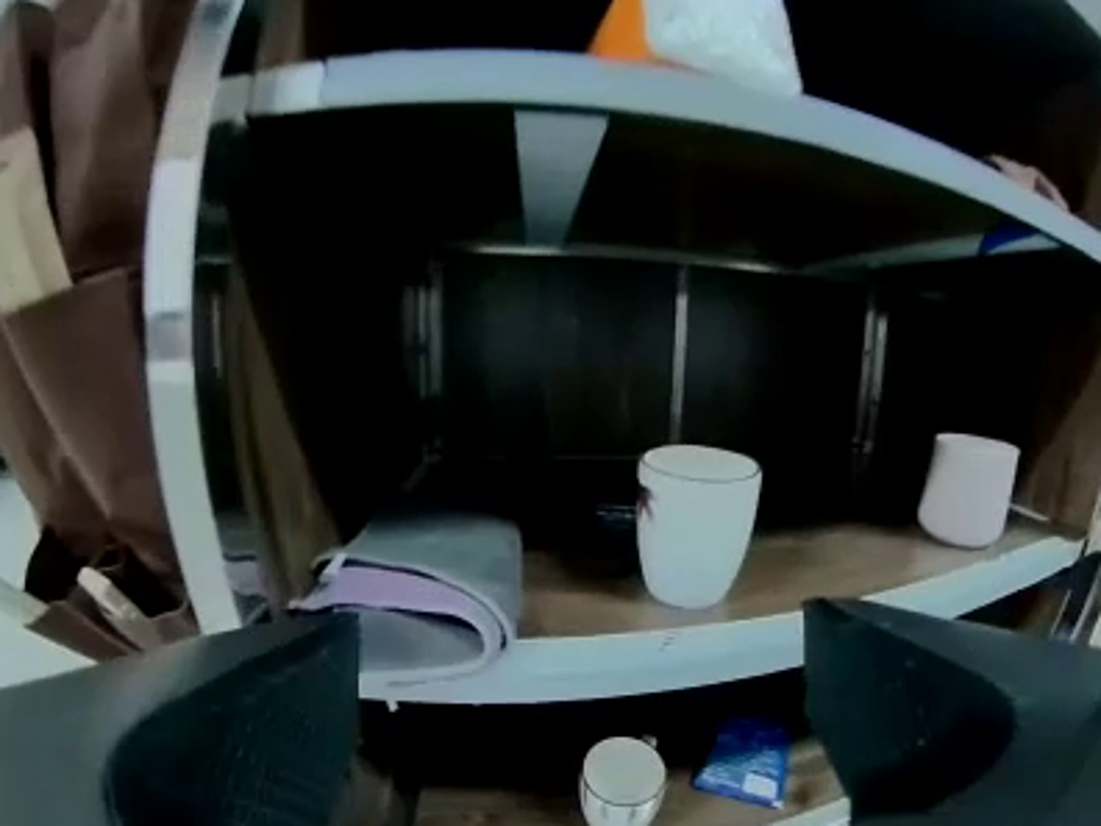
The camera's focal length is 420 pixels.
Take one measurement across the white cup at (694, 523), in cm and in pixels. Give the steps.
True span: about 7.3 cm
Edges: (634, 520), (750, 527)
Span in the image = sqrt((750 - 634)^2 + (527 - 520)^2) = 116 px
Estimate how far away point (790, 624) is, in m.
0.238
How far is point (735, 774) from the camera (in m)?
0.357
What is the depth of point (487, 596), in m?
0.218
